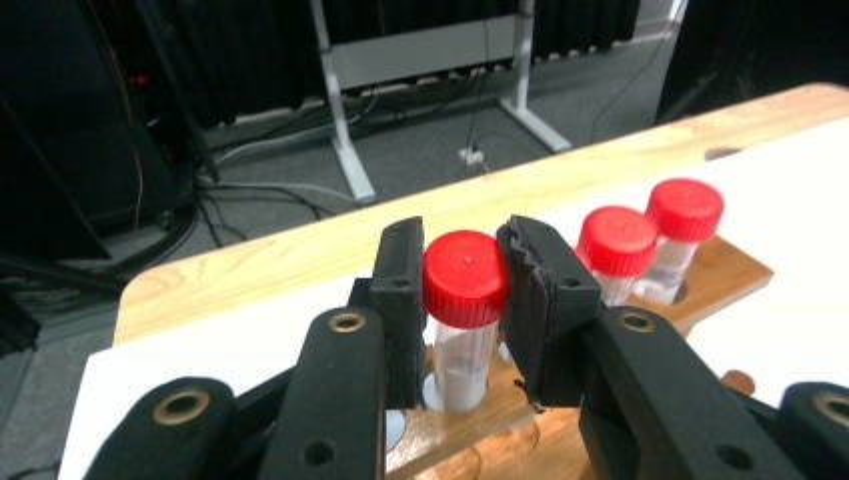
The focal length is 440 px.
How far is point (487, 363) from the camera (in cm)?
10.4
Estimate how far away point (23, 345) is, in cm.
103.4
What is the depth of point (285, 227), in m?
1.358
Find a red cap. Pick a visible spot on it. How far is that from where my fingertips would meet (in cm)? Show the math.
Where the fingertips would meet: at (461, 269), depth: about 11.4 cm
Red cap: at (467, 283), depth: about 8.3 cm
Forward = object depth - fingertip depth = 8.3 - 11.4 = -3.1 cm
Right of the fingertips: about -0.1 cm
Down from the fingertips: about 0.1 cm
Distance = sqrt(forward^2 + right^2 + down^2) = sqrt((-3.1)^2 + (-0.1)^2 + 0.1^2) = 3.1 cm
